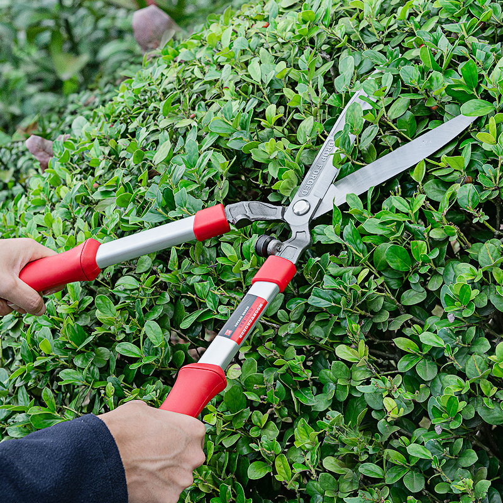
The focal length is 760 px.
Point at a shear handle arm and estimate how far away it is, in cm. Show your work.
Pixel: (121, 249)
Edges: (21, 280), (225, 217)
Size in the image = √((225 − 21)² + (280 − 217)²) = 214 px
Actual size ≈ 26.3 cm
Distance = focal length × actual size ÷ size in the image = 760 × 26.3 ÷ 214 = 93.4 cm
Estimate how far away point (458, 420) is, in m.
0.79
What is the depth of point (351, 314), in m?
0.85
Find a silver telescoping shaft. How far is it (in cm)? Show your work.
Pixel: (145, 243)
Edges: (96, 259), (193, 226)
Size in the image = √((193 − 96)² + (259 − 226)²) = 102 px
Actual size ≈ 12.5 cm
Distance = focal length × actual size ÷ size in the image = 760 × 12.5 ÷ 102 = 93.1 cm
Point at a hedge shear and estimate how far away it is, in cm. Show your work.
Pixel: (271, 248)
Edges: (35, 288), (472, 119)
Size in the image = √((472 − 35)² + (288 − 119)²) = 469 px
Actual size ≈ 56.7 cm
Distance = focal length × actual size ÷ size in the image = 760 × 56.7 ÷ 469 = 91.9 cm
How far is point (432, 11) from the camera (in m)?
1.02
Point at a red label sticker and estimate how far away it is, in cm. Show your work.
Pixel: (243, 318)
Edges: (228, 337), (260, 297)
Size in the image = √((260 − 228)² + (337 − 297)²) = 51 px
Actual size ≈ 5.8 cm
Distance = focal length × actual size ÷ size in the image = 760 × 5.8 ÷ 51 = 86.4 cm
